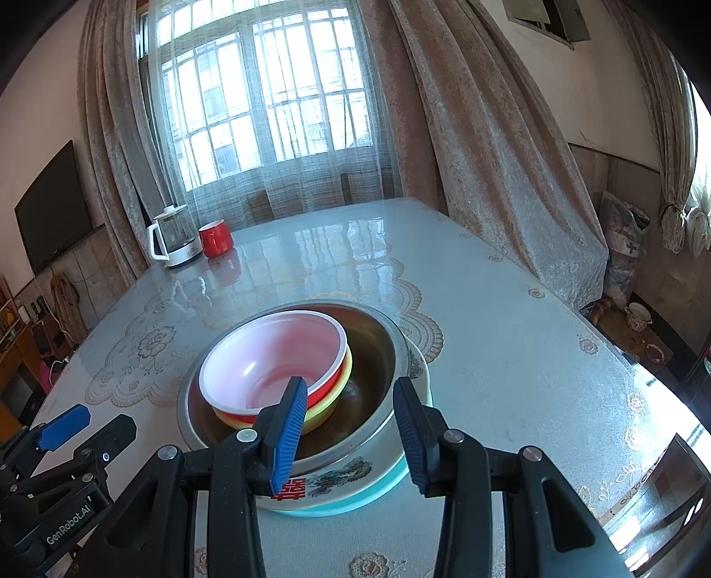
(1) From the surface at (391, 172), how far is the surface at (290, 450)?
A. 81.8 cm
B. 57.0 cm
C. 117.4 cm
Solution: C
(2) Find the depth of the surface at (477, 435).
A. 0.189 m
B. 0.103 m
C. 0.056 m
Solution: A
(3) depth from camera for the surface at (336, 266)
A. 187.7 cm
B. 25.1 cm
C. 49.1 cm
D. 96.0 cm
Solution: C
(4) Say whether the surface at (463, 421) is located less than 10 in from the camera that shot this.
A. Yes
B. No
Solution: A
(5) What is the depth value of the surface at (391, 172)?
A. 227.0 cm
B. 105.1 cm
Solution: B
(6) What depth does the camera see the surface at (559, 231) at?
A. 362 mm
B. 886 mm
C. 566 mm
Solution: B
